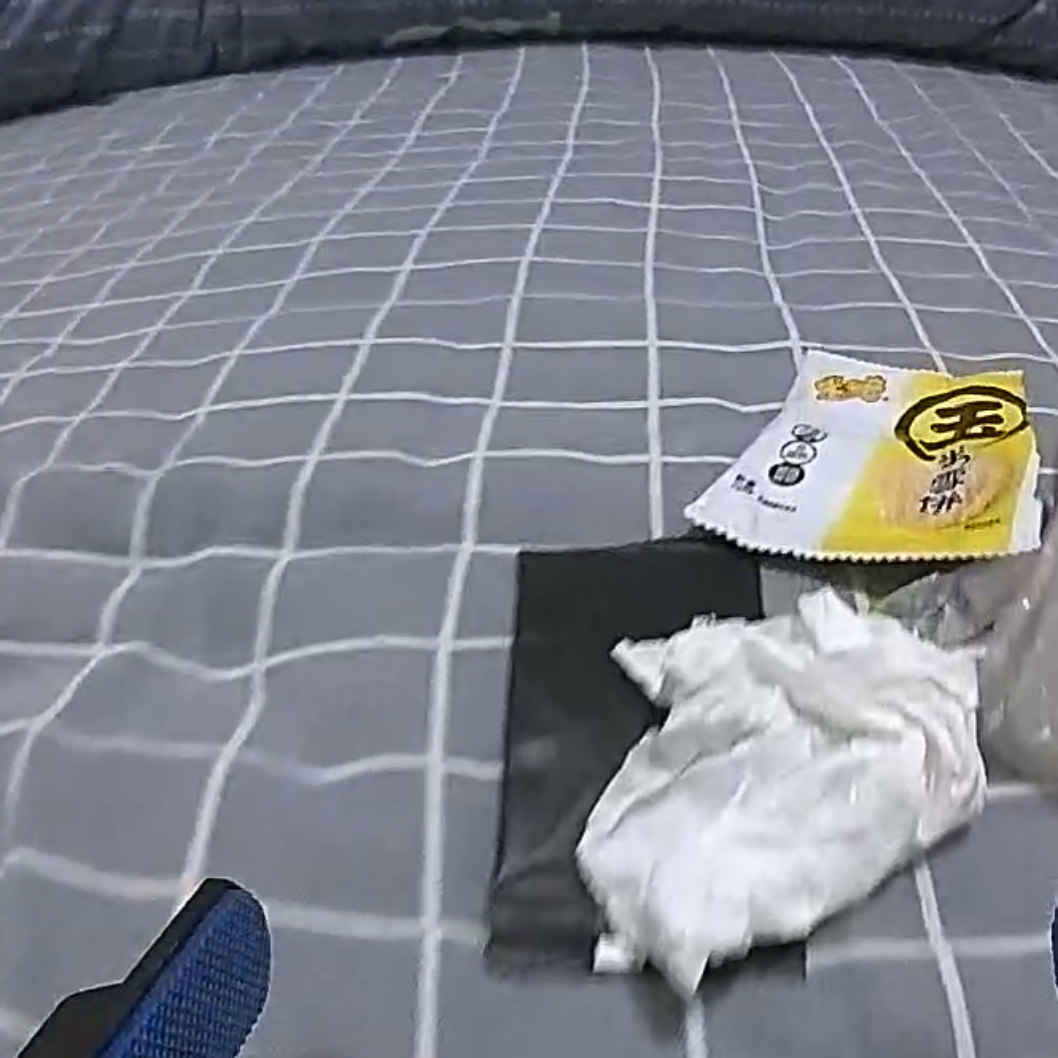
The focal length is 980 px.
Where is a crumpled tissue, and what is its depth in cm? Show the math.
Pixel: (794, 758)
Endpoints: (581, 836), (976, 738)
Size in the image = sqrt((976 - 581)**2 + (836 - 738)**2) = 407 px
True size ~ 7.7 cm
Depth = focal length * true size / size in the image = 980 * 7.7 / 407 = 18.5 cm
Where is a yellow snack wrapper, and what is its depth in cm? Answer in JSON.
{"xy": [890, 471], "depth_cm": 26.0}
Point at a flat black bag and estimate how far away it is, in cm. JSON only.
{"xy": [556, 662], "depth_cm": 21.4}
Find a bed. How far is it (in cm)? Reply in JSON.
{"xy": [190, 471], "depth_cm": 26.5}
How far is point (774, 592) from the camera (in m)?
0.236
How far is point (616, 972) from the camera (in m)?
0.169
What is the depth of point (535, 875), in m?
0.180
